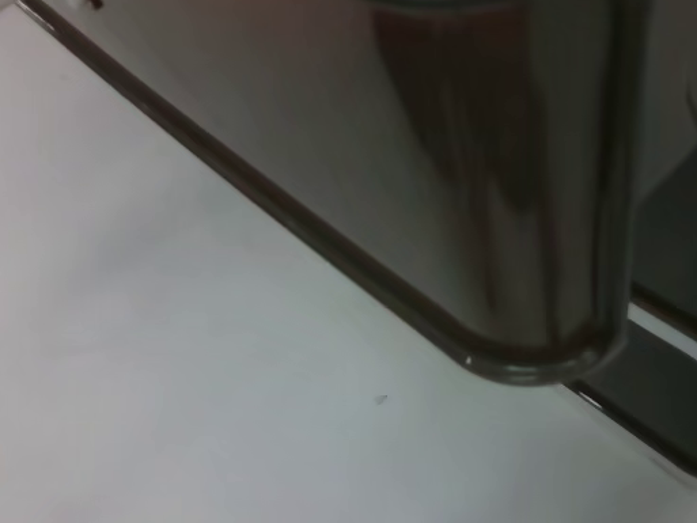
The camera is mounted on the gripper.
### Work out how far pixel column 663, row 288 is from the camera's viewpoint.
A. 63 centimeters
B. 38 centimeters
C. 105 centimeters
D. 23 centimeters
D. 23 centimeters

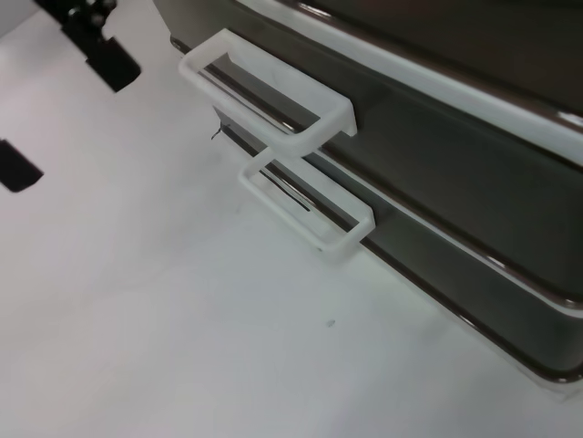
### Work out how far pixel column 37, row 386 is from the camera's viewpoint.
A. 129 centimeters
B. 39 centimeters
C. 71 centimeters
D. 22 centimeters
B. 39 centimeters

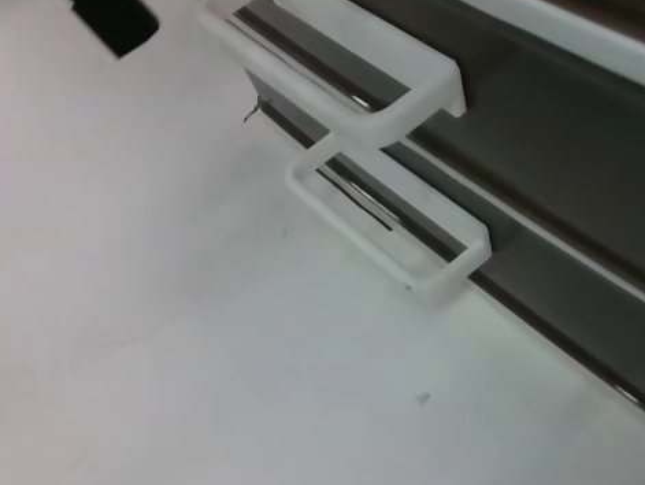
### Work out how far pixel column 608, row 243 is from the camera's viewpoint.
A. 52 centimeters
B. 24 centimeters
B. 24 centimeters

